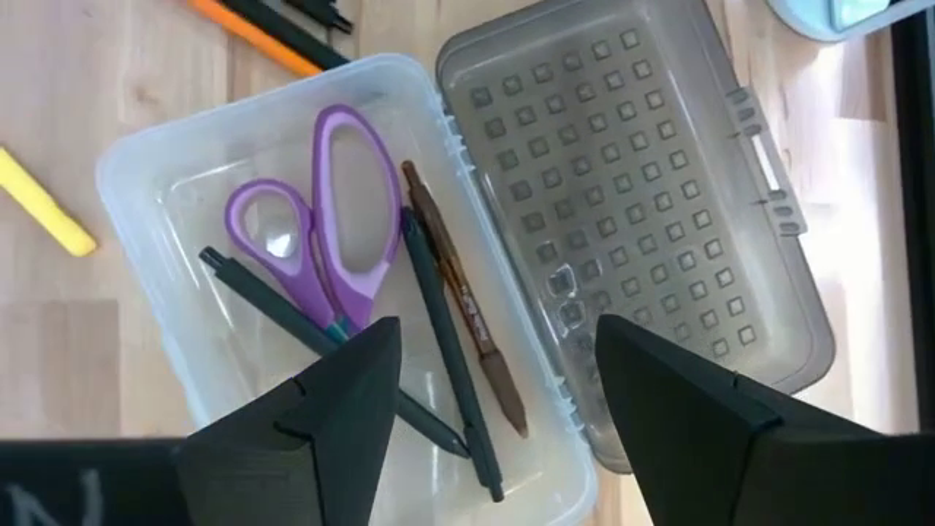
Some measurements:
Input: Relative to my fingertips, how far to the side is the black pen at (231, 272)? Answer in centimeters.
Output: The arm's lateral step to align the jaws with the black pen at (231, 272) is 11.1 cm left.
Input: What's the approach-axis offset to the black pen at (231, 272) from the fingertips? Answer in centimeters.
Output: Along the gripper's pointing direction, the black pen at (231, 272) lies ahead of the fingertips by 9.2 cm.
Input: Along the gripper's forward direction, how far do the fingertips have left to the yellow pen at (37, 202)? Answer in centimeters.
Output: The fingertips would draw even with the yellow pen at (37, 202) after a forward move of 8.9 cm.
